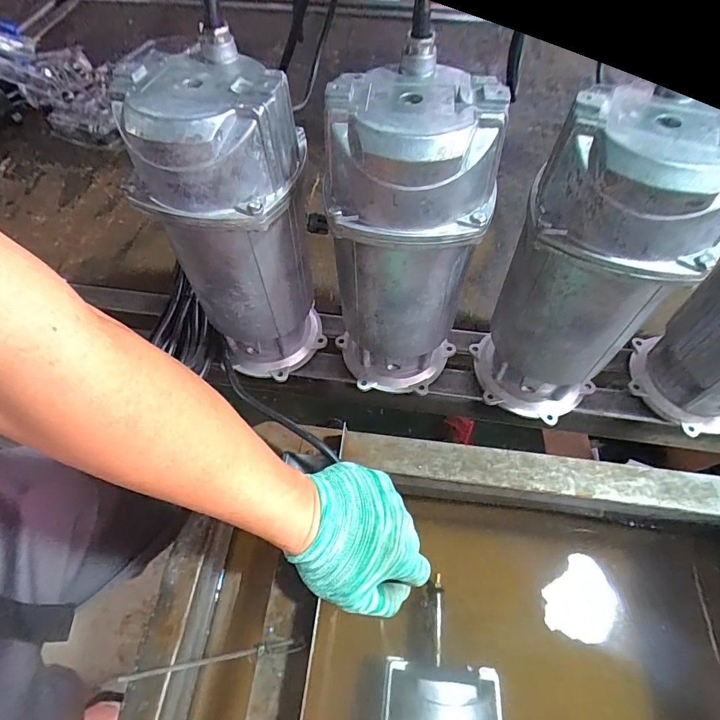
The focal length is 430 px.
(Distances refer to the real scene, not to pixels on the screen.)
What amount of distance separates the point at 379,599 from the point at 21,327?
314 millimetres

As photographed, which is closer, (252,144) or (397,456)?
(252,144)

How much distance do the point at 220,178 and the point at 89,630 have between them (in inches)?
49.14

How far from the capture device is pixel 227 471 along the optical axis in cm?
26.7

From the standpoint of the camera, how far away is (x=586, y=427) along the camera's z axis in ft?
1.68

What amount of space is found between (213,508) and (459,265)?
257 millimetres

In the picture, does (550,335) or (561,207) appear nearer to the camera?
(561,207)

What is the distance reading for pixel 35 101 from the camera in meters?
0.83

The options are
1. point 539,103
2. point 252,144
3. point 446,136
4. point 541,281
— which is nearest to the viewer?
point 446,136

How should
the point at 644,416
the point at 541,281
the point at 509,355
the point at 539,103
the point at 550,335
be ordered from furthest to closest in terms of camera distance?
1. the point at 539,103
2. the point at 644,416
3. the point at 509,355
4. the point at 550,335
5. the point at 541,281

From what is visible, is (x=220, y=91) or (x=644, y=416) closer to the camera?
(x=220, y=91)

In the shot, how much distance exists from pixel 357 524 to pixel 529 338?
225mm

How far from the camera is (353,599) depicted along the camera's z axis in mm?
340

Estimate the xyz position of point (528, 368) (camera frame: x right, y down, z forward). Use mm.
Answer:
(167, 9, 426)

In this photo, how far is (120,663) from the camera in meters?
1.03

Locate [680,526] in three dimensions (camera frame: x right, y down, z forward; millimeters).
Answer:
(364, 189, 489)

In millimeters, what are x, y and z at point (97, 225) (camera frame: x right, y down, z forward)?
(-437, -224, 715)

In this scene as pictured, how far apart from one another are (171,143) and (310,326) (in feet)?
0.92

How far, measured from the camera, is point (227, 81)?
11.78 inches

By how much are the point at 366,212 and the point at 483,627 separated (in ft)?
1.67

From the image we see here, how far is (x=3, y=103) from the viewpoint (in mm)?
789

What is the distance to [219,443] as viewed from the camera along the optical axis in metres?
0.26

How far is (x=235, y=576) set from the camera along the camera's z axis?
0.53 m
